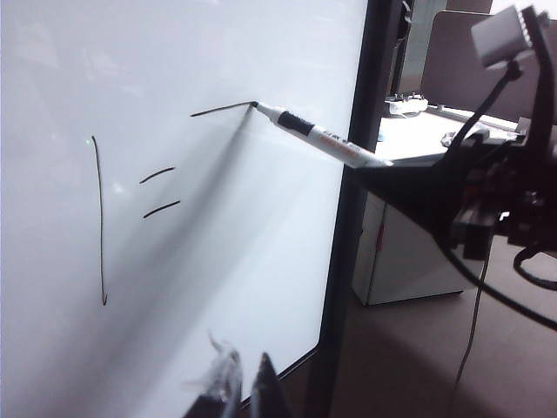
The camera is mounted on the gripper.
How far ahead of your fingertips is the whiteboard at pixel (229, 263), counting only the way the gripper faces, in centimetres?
23.8 centimetres.
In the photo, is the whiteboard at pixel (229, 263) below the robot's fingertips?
Nope.
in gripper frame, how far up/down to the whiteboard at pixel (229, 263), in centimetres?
Down: 14.6 centimetres.
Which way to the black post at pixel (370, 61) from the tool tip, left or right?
Right.
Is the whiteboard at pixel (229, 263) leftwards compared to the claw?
Yep.
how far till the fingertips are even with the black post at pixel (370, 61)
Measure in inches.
14.0 inches.
